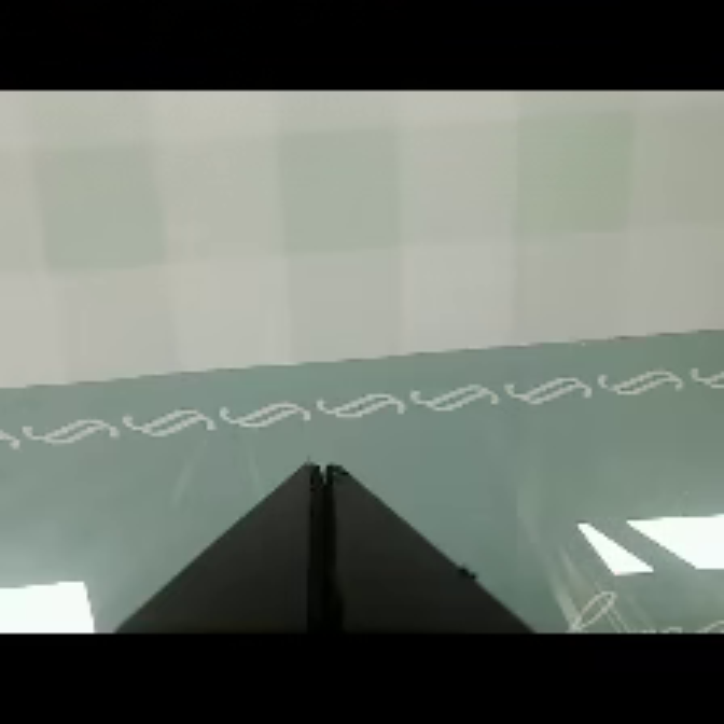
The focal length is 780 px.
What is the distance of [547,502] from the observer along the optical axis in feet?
0.99

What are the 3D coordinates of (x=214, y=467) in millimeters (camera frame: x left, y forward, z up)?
(46, 290, -35)

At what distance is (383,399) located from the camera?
0.28 meters

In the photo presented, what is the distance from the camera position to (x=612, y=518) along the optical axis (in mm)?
305

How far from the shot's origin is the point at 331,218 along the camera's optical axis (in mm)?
260

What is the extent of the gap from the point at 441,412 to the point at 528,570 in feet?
0.26

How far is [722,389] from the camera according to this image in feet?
0.95

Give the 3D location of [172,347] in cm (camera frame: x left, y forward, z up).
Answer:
(5.8, 27.2, 1.0)

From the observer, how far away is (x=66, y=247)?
0.849 ft

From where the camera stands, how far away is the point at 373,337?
27.5cm

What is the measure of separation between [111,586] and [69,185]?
0.504 ft

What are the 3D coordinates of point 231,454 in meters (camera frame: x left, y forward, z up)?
(0.039, 0.289, -0.030)

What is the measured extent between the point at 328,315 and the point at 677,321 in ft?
0.41

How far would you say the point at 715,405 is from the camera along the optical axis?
0.29 metres

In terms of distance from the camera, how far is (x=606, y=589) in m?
0.31

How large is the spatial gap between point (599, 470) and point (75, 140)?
8.72 inches

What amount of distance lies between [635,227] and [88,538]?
22.9cm

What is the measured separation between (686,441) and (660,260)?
2.88 inches
